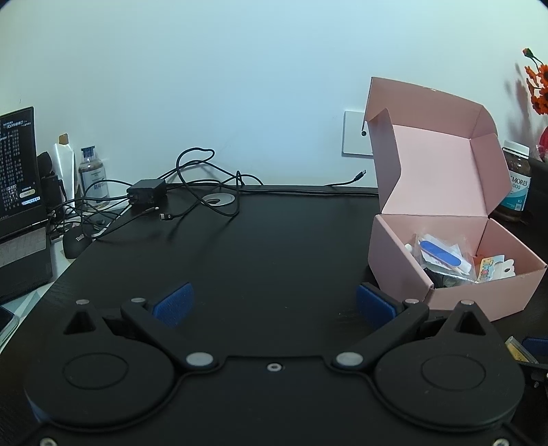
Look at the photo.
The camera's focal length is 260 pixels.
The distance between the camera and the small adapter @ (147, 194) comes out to 40.7 cm.
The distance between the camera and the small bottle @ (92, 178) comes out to 47.2 cm.
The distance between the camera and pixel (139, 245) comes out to 30.2 cm.
